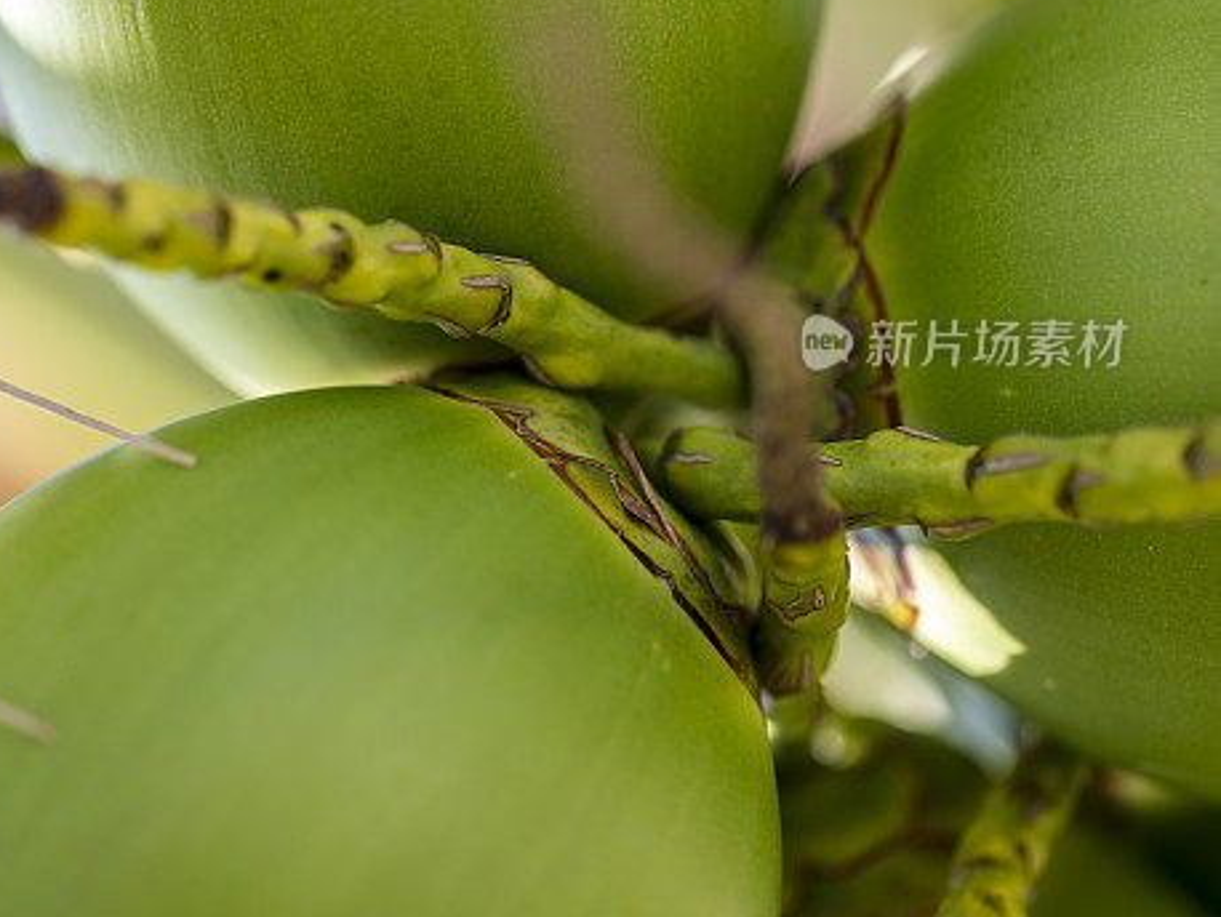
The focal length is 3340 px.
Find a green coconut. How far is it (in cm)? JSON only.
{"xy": [1075, 246], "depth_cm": 67.1}
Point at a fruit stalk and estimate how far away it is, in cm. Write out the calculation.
Pixel: (966, 478)
Edges: (651, 473), (1217, 478)
Span in pixels = sqrt((1217 - 651)^2 + (478 - 473)^2) = 566 px
Physical span: about 10.5 cm
Distance = focal length * physical span / span in pixels = 3340 * 10.5 / 566 = 62.0 cm
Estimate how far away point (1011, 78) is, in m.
0.703
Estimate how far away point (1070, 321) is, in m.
0.669
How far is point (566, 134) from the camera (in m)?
0.676
